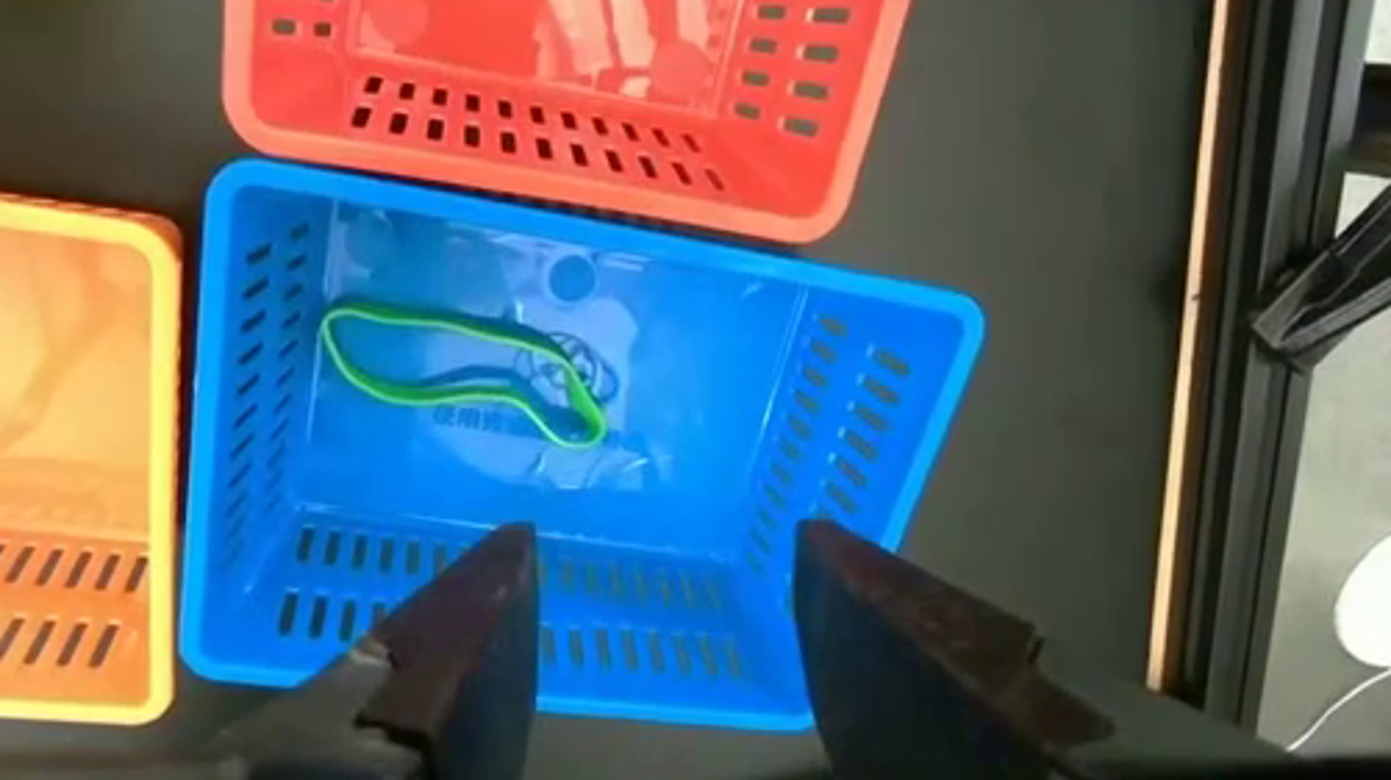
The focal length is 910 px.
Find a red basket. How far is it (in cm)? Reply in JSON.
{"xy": [628, 68], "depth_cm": 20.8}
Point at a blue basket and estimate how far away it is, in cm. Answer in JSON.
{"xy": [776, 367], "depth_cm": 24.6}
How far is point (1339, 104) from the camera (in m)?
0.22
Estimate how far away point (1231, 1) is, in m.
0.22
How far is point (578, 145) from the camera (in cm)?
18.4
